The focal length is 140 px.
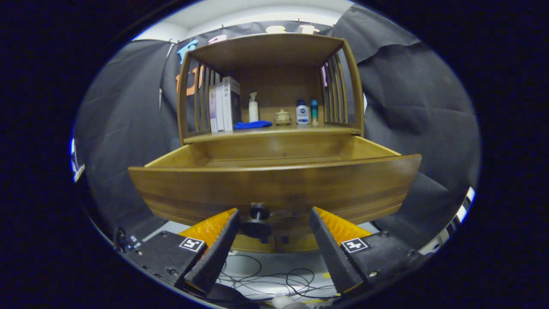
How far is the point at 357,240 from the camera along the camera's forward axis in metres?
0.062

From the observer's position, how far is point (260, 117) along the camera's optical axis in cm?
66.8

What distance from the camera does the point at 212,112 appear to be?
510 millimetres

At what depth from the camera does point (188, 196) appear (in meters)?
0.157

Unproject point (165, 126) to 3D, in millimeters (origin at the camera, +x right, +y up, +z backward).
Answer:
(-990, 306, -868)

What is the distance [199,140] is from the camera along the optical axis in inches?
13.86

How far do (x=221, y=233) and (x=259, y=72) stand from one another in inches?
30.04

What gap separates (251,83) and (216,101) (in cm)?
23.6

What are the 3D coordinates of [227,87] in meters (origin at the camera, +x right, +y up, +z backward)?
(-0.211, 0.328, -0.470)

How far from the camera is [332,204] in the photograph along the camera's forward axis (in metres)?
0.159

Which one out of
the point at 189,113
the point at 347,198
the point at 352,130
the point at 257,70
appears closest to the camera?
the point at 347,198

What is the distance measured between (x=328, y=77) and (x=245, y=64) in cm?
39.2

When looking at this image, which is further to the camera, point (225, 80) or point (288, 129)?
point (225, 80)

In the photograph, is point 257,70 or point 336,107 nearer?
point 336,107

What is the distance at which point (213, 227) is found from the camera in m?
0.093

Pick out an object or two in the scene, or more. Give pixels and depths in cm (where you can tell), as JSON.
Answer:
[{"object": "drawer knob", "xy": [258, 219]}, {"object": "blue cloth", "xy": [253, 125], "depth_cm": 54.3}, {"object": "small lidded jar", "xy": [282, 117], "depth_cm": 59.7}, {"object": "white pump bottle", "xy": [254, 108], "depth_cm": 60.9}, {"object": "slim teal bottle", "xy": [314, 111], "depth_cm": 64.0}, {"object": "cabinet", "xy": [270, 85], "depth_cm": 61.3}]

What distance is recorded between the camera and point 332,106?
526mm

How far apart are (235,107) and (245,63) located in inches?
10.23
